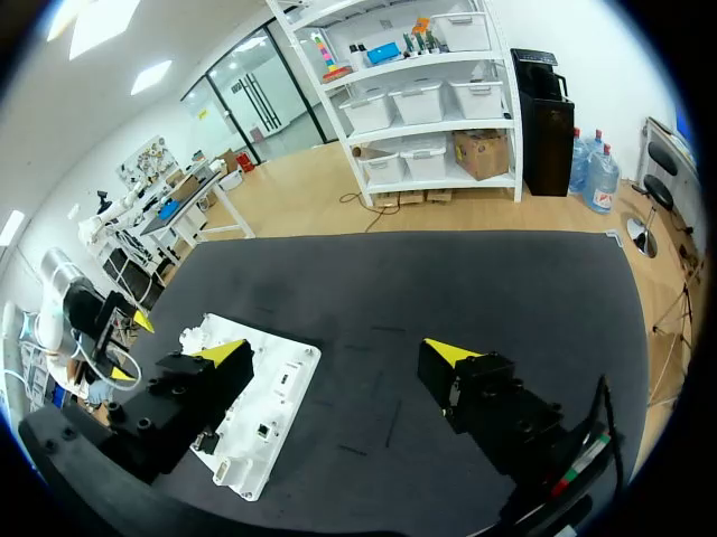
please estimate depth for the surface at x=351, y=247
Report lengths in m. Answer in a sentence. The z-distance from the camera to the surface at x=351, y=247 is 0.424 m.
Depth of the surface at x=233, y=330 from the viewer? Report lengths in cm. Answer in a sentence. The distance between the lens and the surface at x=233, y=330 is 38.8 cm.
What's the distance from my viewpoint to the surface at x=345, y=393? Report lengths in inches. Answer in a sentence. The camera sees the surface at x=345, y=393 at a depth of 10.0 in.
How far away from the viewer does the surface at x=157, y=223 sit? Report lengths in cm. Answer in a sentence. The surface at x=157, y=223 appears at a camera distance of 156.1 cm.
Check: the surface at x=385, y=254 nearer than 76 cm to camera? Yes
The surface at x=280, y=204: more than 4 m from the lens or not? No
